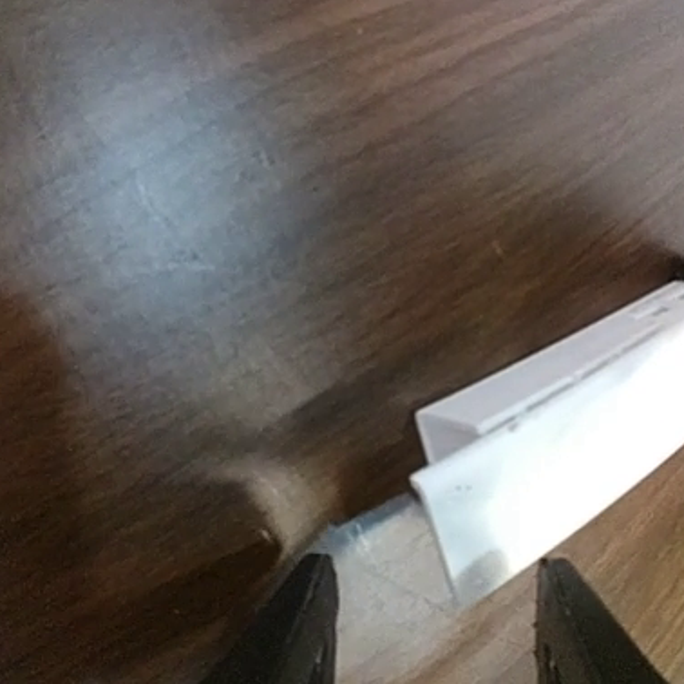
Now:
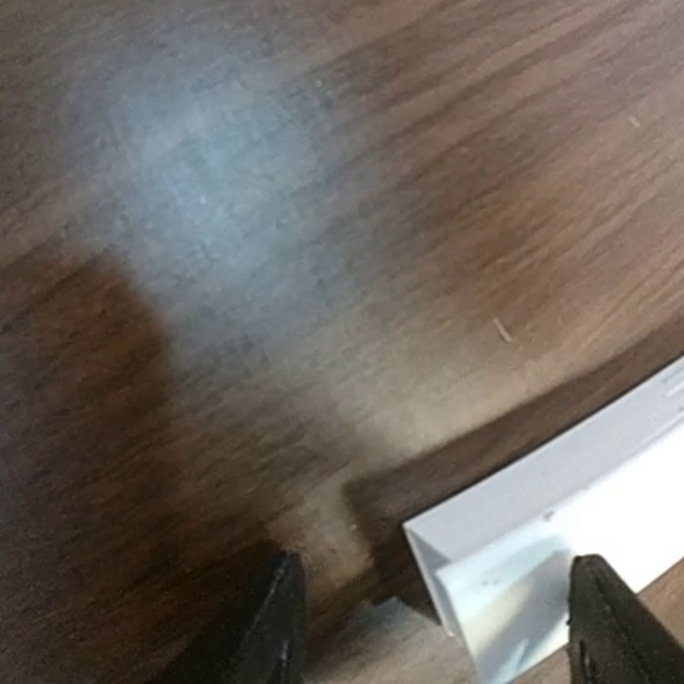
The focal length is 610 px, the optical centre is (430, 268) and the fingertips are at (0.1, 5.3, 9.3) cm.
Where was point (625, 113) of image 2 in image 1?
[595, 88]
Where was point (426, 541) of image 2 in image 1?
[443, 418]
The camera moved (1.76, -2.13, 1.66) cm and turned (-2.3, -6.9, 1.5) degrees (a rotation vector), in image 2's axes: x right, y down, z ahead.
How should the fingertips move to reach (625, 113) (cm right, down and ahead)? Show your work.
Match in image 1: (595, 88)
Lens distortion: large, but it has little effect on this depth
Without the rotation = (595, 88) rotated by (2.3, 6.9, -1.5) degrees = (674, 47)
Shift in y = 47 - 113 = -66 px
Pixels from centre = 47 - 268 = -221 px
Depth = (focal length * move down - pixels from centre * move ahead) / shift = (610 * (-2.13) - (-221) * 1.66) / (-66) = (-1299.3 - (-366.86)) / (-66) = -932.44 / (-66) = 14.1 cm
Right of the camera ~ 4.8 cm
Down from the camera ~ -3.8 cm
From the fingertips = (right, down, depth) - fingertips = (4.8, -3.8, 14.1) - (0.1, 5.3, 9.3) = (4.7, -9.1, 4.8) cm
Would closing now pinch that exact spot? no
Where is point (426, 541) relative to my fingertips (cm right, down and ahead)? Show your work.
Match in image 1: (443, 418)
Lens distortion: too large to triangulate
Estimated depth ~ 9.6 cm
Right of the camera ~ -0.1 cm
Down from the camera ~ 4.6 cm
From the fingertips = (right, down, depth) - fingertips = (-0.1, 4.6, 9.6) - (0.1, 5.3, 9.3) = (-0.2, -0.7, 0.3) cm
Would closing now pinch that exact spot? maybe
